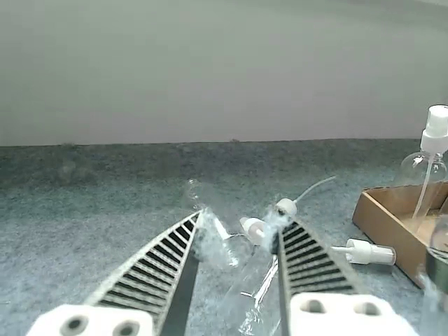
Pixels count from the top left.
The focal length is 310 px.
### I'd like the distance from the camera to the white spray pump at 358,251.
12.1 in

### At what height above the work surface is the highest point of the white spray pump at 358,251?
0.8 in

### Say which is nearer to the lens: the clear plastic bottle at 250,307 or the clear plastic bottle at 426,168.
The clear plastic bottle at 250,307

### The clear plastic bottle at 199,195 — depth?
15.1 in

